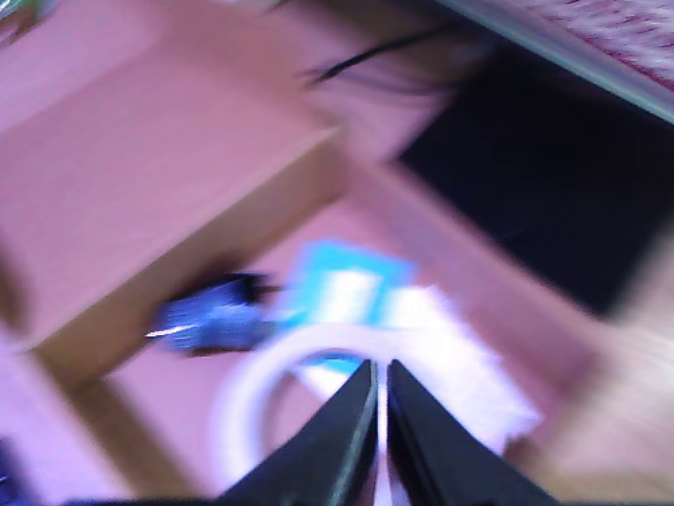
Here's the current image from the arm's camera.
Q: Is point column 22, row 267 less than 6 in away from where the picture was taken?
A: no
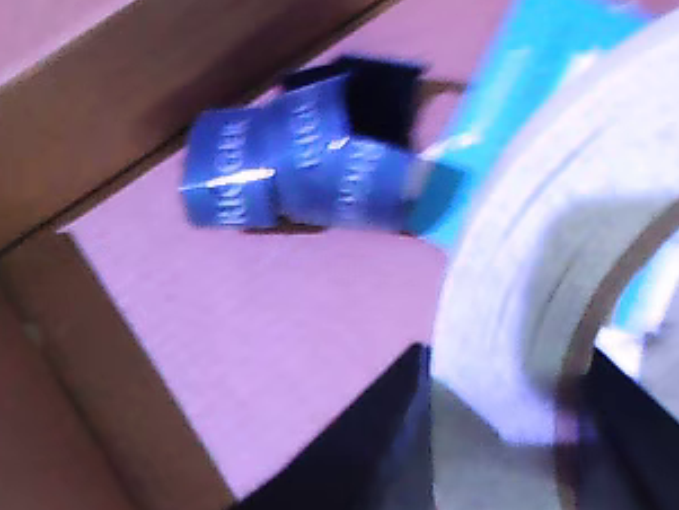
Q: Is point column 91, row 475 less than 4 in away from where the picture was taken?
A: no
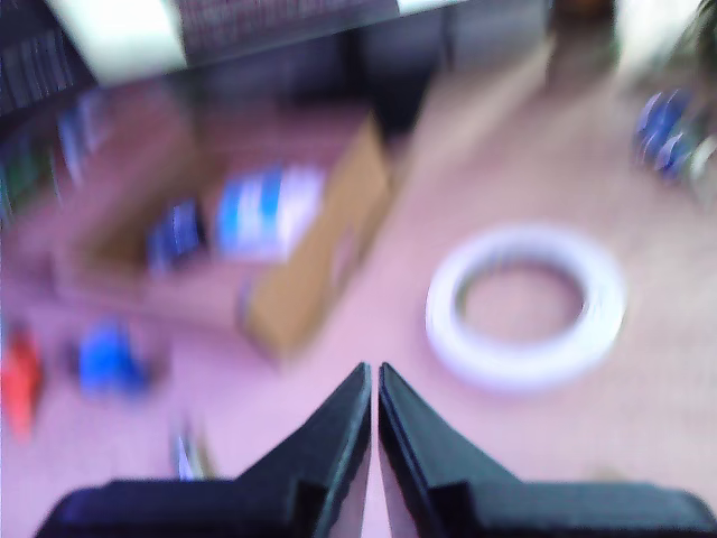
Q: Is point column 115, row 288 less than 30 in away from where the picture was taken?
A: yes
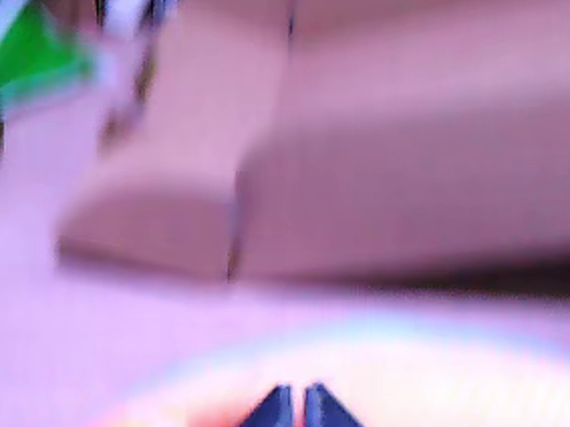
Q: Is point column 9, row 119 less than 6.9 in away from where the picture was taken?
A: no
